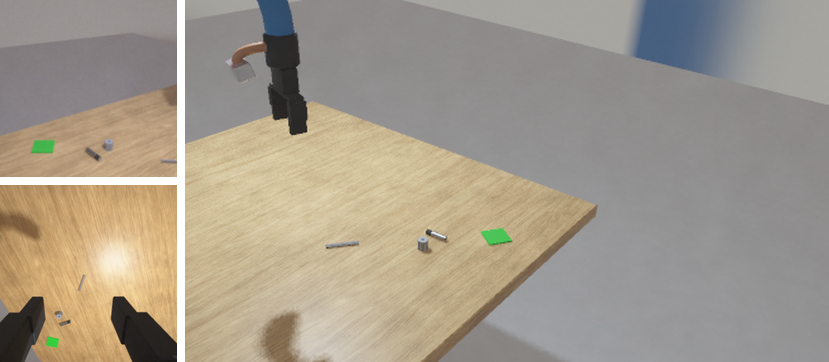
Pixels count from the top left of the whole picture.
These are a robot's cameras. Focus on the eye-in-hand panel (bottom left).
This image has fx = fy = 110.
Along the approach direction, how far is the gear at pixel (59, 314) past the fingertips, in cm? Something like 24.2 centimetres.
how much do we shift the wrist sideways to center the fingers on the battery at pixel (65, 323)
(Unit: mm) It comes to 48 millimetres to the left.
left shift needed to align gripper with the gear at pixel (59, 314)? Yes.
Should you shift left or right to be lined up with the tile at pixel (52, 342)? Left!
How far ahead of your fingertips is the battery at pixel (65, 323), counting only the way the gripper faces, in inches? That'd be 9.9 inches.
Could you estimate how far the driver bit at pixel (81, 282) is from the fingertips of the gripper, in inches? About 10.3 inches.
